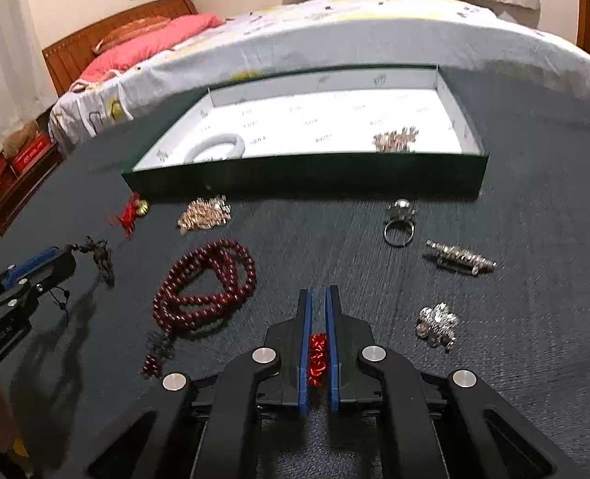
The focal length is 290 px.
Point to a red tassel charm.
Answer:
(317, 358)

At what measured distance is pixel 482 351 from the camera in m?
0.113

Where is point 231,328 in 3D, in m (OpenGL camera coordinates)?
(-0.036, -0.051, -0.158)

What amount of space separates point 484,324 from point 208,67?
0.741 meters

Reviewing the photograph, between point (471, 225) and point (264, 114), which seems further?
point (264, 114)

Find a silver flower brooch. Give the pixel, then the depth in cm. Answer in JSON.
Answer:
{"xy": [436, 325], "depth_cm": 12.2}

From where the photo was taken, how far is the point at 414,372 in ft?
0.227

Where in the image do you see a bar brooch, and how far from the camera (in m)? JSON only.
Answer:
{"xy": [460, 259], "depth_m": 0.143}

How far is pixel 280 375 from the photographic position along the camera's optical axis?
7.5cm

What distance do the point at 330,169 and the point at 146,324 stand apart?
6.49 inches

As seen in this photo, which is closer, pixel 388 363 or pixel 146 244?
pixel 388 363

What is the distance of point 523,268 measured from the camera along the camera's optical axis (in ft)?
0.437

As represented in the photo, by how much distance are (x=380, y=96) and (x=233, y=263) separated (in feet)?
0.869

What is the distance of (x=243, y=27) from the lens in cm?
82.9

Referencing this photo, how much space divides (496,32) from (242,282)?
1.907 feet

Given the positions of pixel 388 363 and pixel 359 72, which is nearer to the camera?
pixel 388 363

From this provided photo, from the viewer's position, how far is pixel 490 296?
13.1cm

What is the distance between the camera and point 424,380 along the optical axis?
0.232ft

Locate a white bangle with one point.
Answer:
(218, 146)

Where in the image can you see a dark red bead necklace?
(206, 282)

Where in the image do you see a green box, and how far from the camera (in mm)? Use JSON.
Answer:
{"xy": [305, 176], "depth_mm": 205}

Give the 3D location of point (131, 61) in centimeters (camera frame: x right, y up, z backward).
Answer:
(-74.2, 76.4, -95.2)

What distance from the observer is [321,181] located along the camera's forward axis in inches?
8.06
